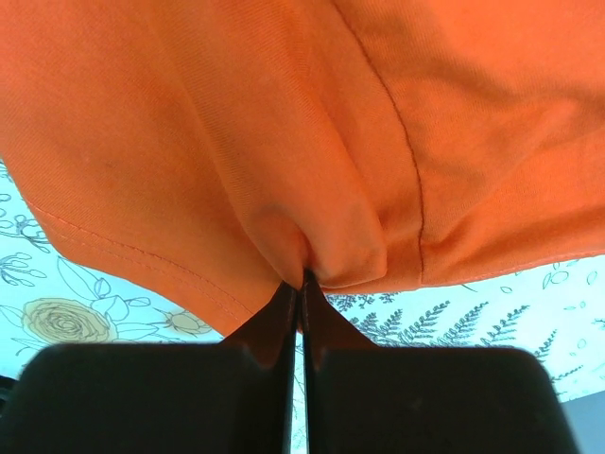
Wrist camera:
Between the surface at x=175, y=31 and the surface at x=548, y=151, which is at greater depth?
surface at x=548, y=151
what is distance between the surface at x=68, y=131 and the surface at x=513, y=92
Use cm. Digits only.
12.8
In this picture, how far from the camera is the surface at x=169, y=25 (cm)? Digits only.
8.9
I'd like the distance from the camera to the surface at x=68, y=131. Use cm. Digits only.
10.7
